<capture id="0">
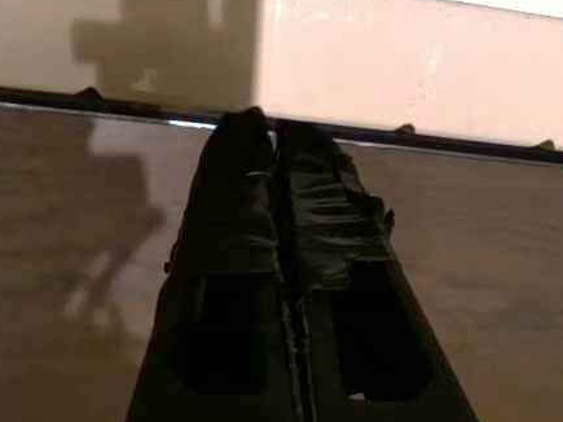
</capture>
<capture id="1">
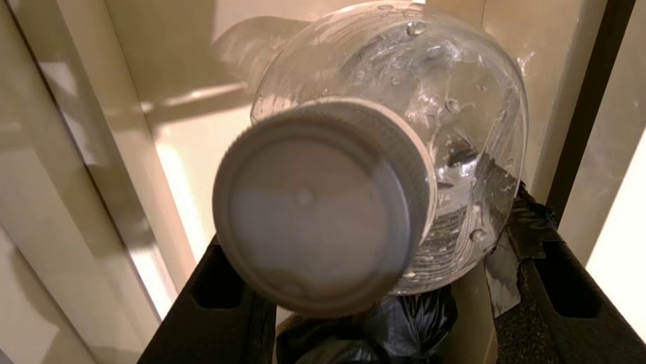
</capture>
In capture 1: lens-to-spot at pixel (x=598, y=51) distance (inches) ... 5.7
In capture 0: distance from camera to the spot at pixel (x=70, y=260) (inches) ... 21.1
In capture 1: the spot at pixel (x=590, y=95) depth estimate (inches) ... 5.9
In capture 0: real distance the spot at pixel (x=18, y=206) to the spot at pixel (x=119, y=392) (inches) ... 5.8
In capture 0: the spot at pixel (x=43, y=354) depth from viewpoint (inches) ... 21.6
